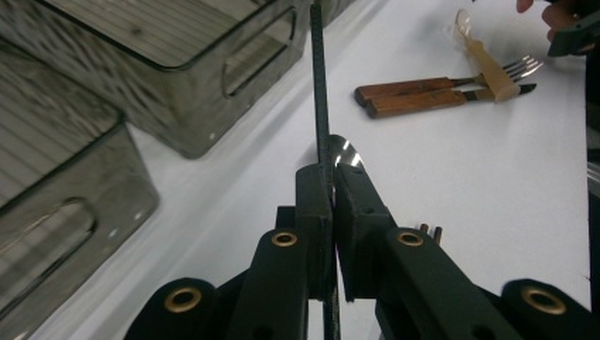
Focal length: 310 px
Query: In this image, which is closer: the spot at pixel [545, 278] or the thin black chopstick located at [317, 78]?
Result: the thin black chopstick located at [317, 78]
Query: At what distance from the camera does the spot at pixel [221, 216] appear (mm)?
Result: about 190 millimetres
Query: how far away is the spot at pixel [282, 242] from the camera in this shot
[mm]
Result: about 70 millimetres
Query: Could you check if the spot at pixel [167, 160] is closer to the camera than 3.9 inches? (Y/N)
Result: N
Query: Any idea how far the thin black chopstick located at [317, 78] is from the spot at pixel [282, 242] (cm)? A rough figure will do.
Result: about 8 centimetres
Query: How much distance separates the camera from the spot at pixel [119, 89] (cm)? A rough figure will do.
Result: about 18 centimetres
